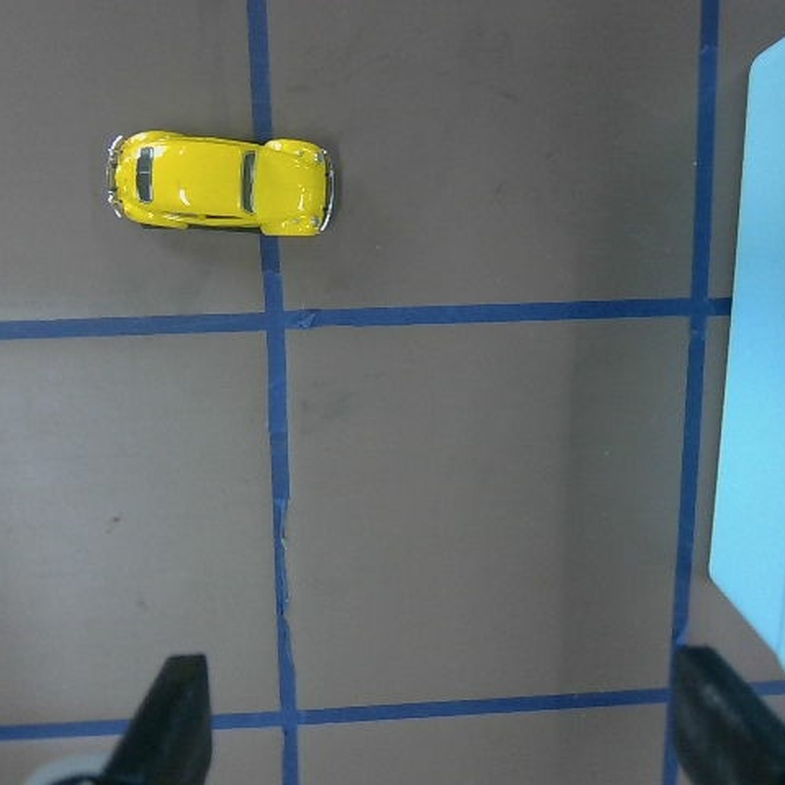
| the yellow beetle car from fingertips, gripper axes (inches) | 4.4 left / 5.6 up / 8.8 forward |
